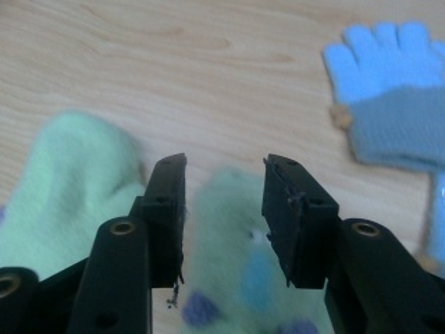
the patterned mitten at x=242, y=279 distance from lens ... 12.9 cm
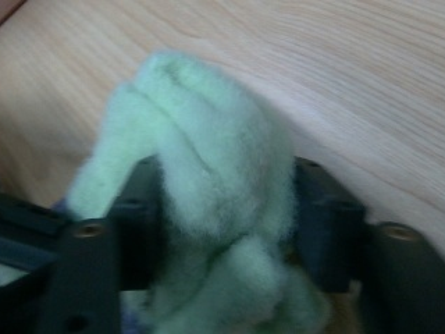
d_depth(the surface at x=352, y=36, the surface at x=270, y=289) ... 5.5 cm
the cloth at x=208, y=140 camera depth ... 8.0 cm
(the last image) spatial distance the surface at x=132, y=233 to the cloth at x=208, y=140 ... 3.1 cm
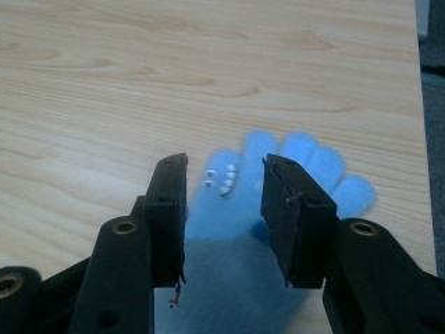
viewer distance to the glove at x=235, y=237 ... 14.6 cm
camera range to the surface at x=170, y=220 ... 7.2 cm
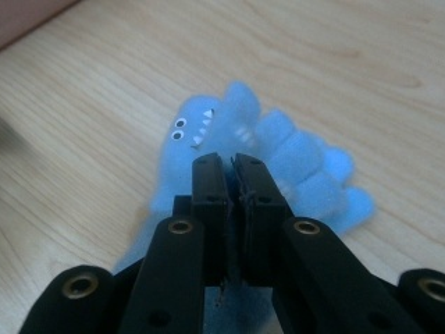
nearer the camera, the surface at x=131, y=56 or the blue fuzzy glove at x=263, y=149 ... the blue fuzzy glove at x=263, y=149
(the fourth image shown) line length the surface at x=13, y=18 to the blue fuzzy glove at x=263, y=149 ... 20.0 cm
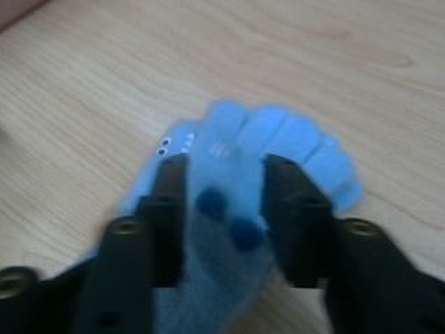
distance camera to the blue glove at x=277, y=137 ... 14.2 cm
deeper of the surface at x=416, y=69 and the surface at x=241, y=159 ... the surface at x=416, y=69
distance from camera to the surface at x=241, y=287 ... 9.3 cm
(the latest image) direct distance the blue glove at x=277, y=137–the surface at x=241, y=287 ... 7.3 cm
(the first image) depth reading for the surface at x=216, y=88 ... 21.9 cm
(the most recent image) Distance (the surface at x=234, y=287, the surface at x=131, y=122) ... 11.7 cm
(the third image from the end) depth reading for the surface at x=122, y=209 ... 16.6 cm
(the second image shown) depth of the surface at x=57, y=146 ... 15.0 cm
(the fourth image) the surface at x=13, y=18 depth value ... 20.0 cm
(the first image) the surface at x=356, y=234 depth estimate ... 6.9 cm
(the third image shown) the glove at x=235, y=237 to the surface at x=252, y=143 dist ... 5.8 cm
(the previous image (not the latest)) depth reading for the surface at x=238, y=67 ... 20.7 cm
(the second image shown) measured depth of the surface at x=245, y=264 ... 7.6 cm
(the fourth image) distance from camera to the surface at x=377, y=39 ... 22.5 cm
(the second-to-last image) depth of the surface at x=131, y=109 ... 18.8 cm
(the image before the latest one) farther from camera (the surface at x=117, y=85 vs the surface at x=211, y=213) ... the surface at x=117, y=85
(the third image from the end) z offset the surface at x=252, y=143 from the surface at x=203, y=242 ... 3.3 cm
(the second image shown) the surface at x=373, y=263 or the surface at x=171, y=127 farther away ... the surface at x=171, y=127
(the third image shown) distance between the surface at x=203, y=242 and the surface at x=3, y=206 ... 12.0 cm
